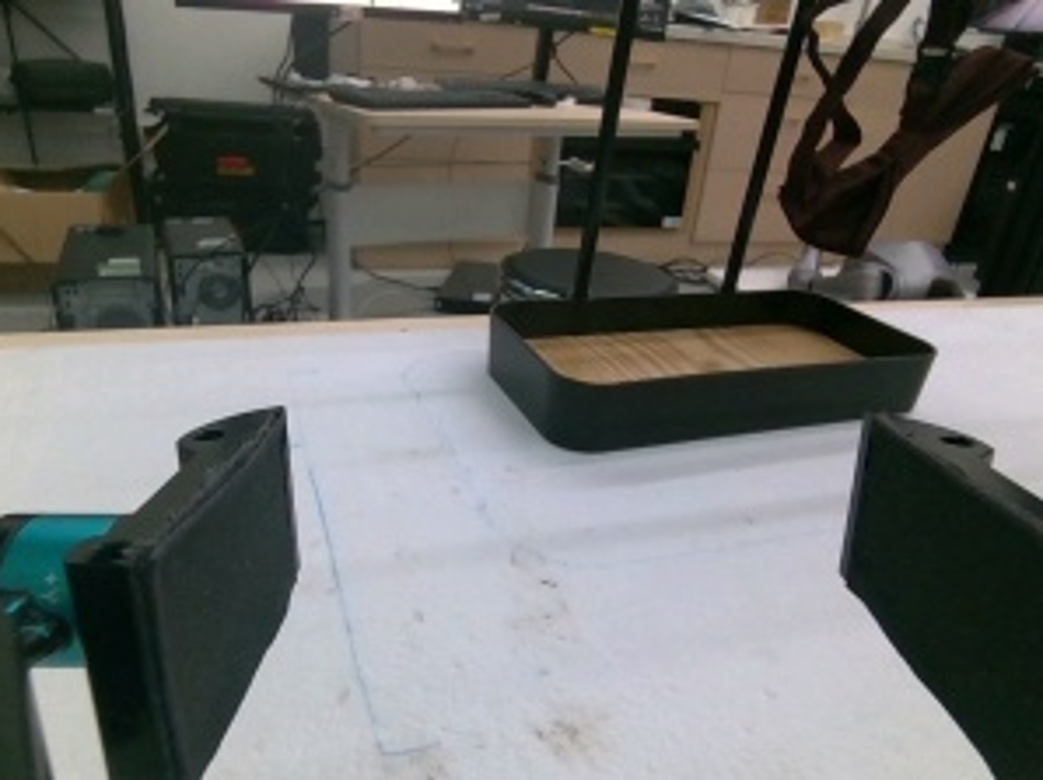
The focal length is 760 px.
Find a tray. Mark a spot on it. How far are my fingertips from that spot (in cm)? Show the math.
Where the fingertips would meet: at (562, 470), depth ≈ 11.4 cm
Tray: at (708, 400), depth ≈ 31.4 cm
Forward = object depth − fingertip depth = 31.4 − 11.4 = 20.0 cm
Right of the fingertips ≈ 7.8 cm
Down from the fingertips ≈ -1.6 cm
Total distance = √(forward² + right² + down²) = √(20.0² + 7.8² + (-1.6)²) = 21.5 cm
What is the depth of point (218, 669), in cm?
7.9
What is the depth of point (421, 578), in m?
0.231
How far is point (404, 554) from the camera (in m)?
0.241
